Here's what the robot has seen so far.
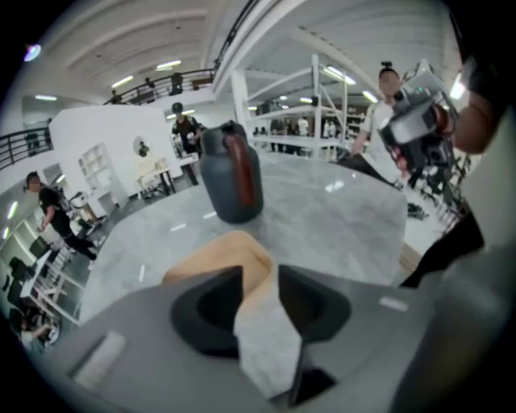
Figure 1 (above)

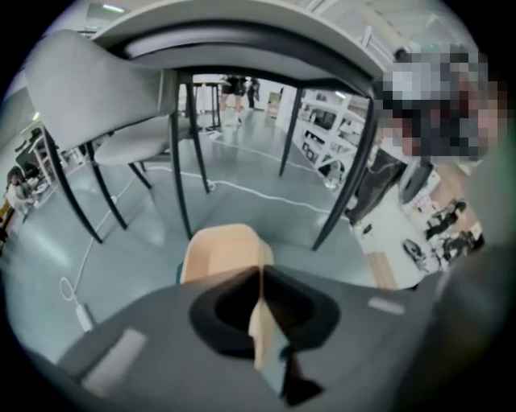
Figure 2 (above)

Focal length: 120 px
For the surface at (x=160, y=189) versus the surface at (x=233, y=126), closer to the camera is the surface at (x=160, y=189).
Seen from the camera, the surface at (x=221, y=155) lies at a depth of 3.6 ft.
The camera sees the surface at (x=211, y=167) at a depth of 3.1 ft.
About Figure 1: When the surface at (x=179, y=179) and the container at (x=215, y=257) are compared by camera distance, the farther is the surface at (x=179, y=179).
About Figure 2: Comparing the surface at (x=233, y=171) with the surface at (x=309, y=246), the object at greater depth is the surface at (x=233, y=171).
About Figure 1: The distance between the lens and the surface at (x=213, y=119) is 14.8 ft.
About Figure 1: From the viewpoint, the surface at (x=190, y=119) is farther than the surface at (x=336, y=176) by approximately 3.4 ft.
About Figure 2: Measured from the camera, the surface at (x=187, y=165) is 3.0 ft away.
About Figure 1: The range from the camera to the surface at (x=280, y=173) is 1.8 ft.
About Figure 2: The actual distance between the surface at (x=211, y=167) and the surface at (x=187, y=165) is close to 0.7 ft.
